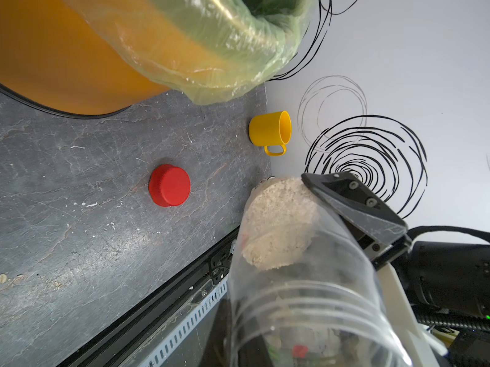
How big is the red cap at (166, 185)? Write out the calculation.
Physical size ≈ 7.1 cm
Edges: (148, 185), (190, 185)
Size in the image = 190 - 148 = 42 px
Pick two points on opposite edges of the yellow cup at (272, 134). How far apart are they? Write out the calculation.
Physical size ≈ 11.6 cm
Edges: (250, 138), (291, 131)
Size in the image = √((291 - 250)² + (138 - 131)²) = 42 px
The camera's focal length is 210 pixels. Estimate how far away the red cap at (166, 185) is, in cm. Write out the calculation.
Depth = focal length · physical size / size in the image = 210 · 7.1 / 42 = 35.5 cm
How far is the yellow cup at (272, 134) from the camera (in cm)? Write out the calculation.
Depth = focal length · physical size / size in the image = 210 · 11.6 / 42 = 58.0 cm
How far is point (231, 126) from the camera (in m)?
0.53
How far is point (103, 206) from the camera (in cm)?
29.7
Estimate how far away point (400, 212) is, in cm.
58.2
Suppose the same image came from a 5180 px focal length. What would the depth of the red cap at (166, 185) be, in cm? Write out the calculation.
Depth = focal length · physical size / size in the image = 5180 · 7.1 / 42 = 875.7 cm
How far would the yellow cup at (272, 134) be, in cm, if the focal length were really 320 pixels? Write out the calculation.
Depth = focal length · physical size / size in the image = 320 · 11.6 / 42 = 88.4 cm
